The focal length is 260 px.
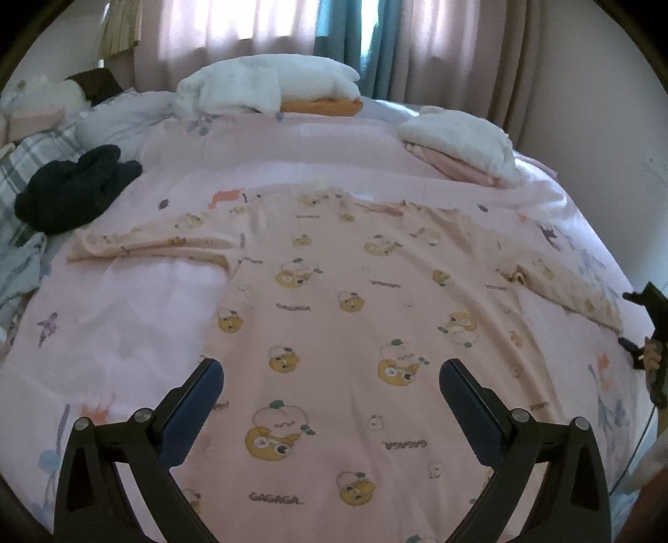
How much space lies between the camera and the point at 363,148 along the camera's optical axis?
484 millimetres

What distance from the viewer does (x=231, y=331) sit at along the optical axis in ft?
0.664

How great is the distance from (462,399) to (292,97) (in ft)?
2.250

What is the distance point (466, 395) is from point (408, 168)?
497 mm

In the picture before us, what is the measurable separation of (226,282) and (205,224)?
126mm

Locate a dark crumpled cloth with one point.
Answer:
(71, 188)

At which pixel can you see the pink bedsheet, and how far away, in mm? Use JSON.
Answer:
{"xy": [125, 334], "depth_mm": 187}

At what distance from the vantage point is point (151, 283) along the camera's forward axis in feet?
0.764

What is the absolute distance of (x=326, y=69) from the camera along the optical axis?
52.3 cm

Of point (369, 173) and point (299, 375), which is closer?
point (299, 375)

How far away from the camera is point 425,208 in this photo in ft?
1.219

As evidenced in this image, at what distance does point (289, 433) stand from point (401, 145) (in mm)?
562

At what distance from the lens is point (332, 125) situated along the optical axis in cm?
50.5

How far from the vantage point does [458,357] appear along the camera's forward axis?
0.201 metres

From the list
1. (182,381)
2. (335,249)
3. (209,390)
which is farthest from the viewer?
(335,249)

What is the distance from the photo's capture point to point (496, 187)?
451 mm

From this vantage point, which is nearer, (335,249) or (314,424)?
(314,424)

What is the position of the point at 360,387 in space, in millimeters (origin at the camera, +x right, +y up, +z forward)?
(21, -75, 178)

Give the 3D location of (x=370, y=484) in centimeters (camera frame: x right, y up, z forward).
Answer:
(2.4, -12.7, 12.7)

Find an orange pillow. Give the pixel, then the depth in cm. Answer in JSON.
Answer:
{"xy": [321, 107], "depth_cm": 54.2}
